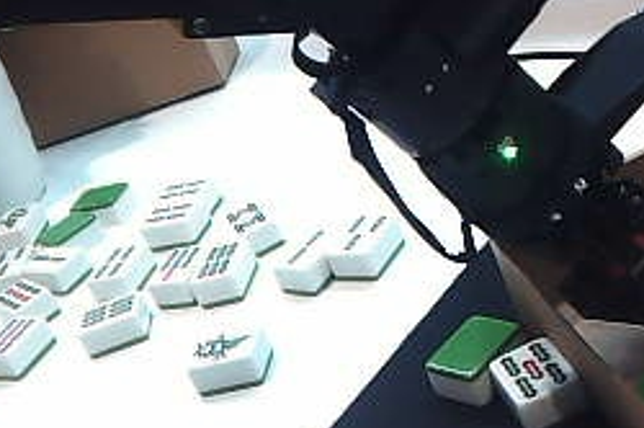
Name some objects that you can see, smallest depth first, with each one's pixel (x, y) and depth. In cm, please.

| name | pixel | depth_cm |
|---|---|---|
| mahjong tile | [222, 362] | 68.5 |
| mahjong tile | [361, 248] | 72.9 |
| mahjong tile | [305, 269] | 74.0 |
| mahjong tile | [225, 274] | 76.9 |
| mahjong tile | [119, 323] | 77.6 |
| mahjong tile | [251, 223] | 82.0 |
| mahjong tile | [122, 269] | 83.8 |
| mahjong tile | [179, 215] | 87.3 |

